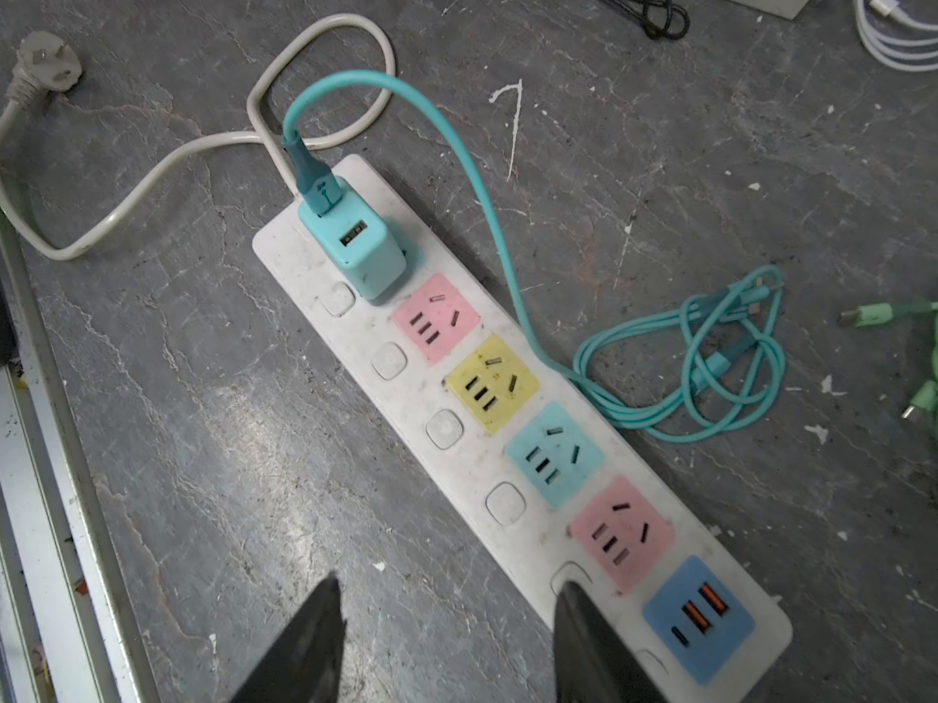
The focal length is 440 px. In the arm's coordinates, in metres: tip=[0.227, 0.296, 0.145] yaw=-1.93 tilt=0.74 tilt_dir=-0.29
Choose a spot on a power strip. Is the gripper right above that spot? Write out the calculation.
Power strip: at (461, 477)
Where the gripper would land: (461, 529)
Offset right in the picture ≈ 0.000 m
Offset up in the picture ≈ 0.025 m
Picture right, in the arm's axes = (cos(yaw), sin(yaw)) = (cos(-1.93), sin(-1.93)) = (-0.352, -0.936)
Picture up, in the arm's axes = (-sin(yaw), cos(yaw)) = (0.936, -0.352)
Move = offset right × picture right + offset up × picture up = 0.000 × (-0.352, -0.936) + 0.025 × (0.936, -0.352) = (0.023, -0.009) m
New position = tip + move = (0.227, 0.296) + (0.023, -0.009) = (0.250, 0.287) m
Length of the move = √(0.023² + (-0.009)²) = 0.025 m
Lined up (within 0.02 m)? 0.025 ≥ 0.02, so no
